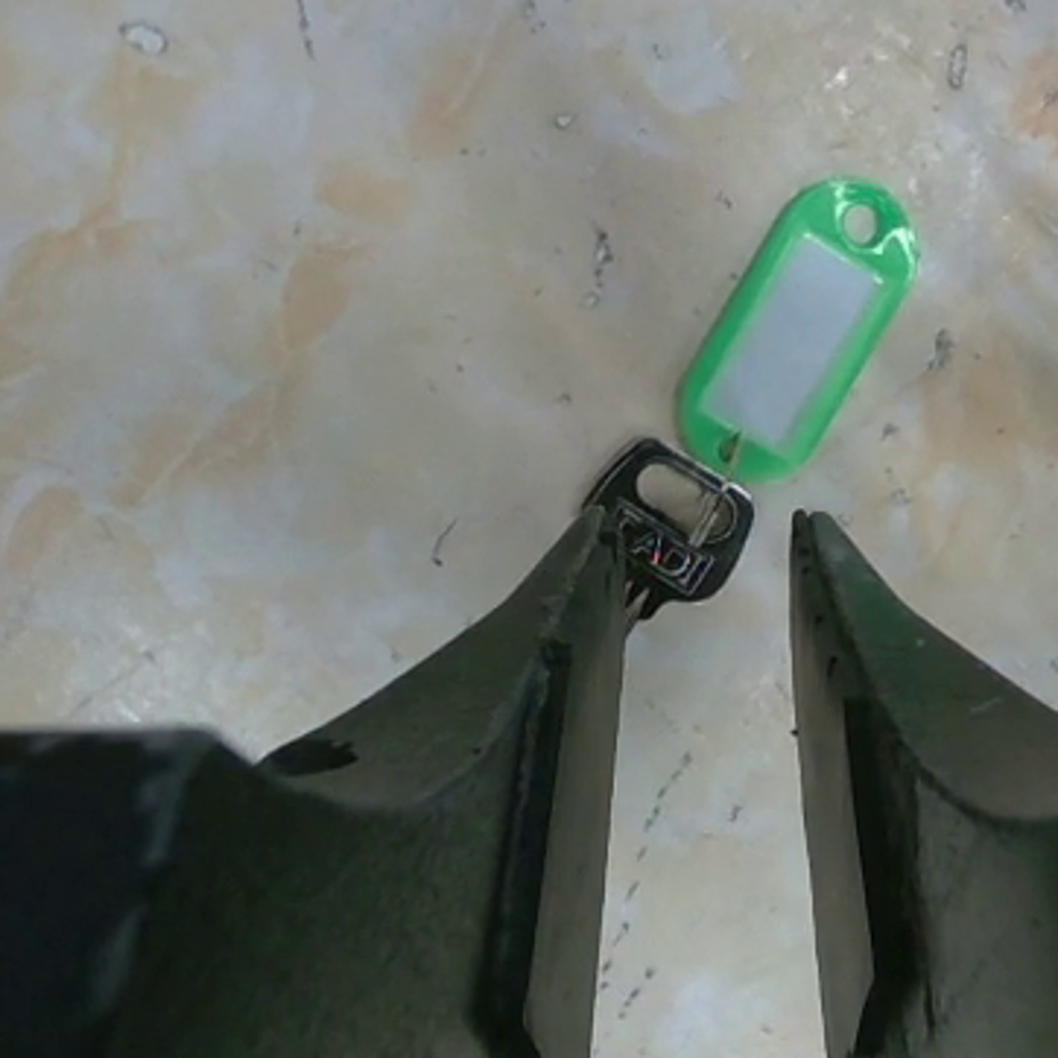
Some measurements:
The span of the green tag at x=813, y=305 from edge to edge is 2.3 cm.
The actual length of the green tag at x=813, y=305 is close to 4.8 cm.
